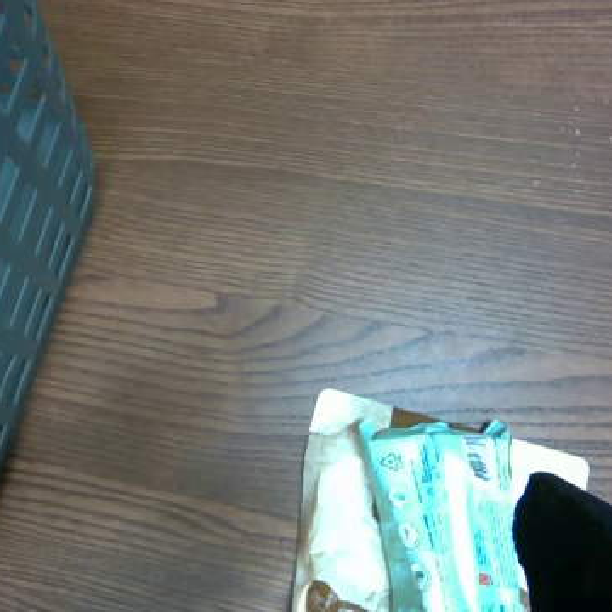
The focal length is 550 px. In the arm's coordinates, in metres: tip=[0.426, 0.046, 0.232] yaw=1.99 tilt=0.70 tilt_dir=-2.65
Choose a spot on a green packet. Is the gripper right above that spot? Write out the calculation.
Green packet: at (437, 466)
Spot straight below the gripper: (253, 462)
Error right in the image ≈ 0.096 m
Error up in the image ≈ 0.000 m
Image right, in the arm's axes = (cos(yaw), sin(yaw)) = (cos(1.99), sin(1.99)) = (-0.407, 0.913)
Image up, in the arm's axes = (-sin(yaw), cos(yaw)) = (-0.913, -0.407)
Move = error right × image right + error up × image up = 0.096 × (-0.407, 0.913) + 0.000 × (-0.913, -0.407) = (-0.039, 0.088) m
Target = tip + move = (0.426, 0.046) + (-0.039, 0.088) = (0.387, 0.134) m
Length of the move = √((-0.039)² + 0.088²) = 0.096 m
Lined up (within 0.02 m)? 0.096 ≥ 0.02, so no
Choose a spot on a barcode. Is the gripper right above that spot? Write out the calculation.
Barcode: at (475, 442)
Spot straight below the gripper: (253, 462)
Error right in the image ≈ 0.118 m
Error up in the image ≈ 0.012 m
Image right, in the arm's axes = (cos(yaw), sin(yaw)) = (cos(1.99), sin(1.99)) = (-0.407, 0.913)
Image up, in the arm's axes = (-sin(yaw), cos(yaw)) = (-0.913, -0.407)
Move = error right × image right + error up × image up = 0.118 × (-0.407, 0.913) + 0.012 × (-0.913, -0.407) = (-0.059, 0.103) m
Target = tip + move = (0.426, 0.046) + (-0.059, 0.103) = (0.367, 0.149) m
Length of the move = √((-0.059)² + 0.103²) = 0.119 m
Lined up (within 0.02 m)? 0.119 ≥ 0.02, so no
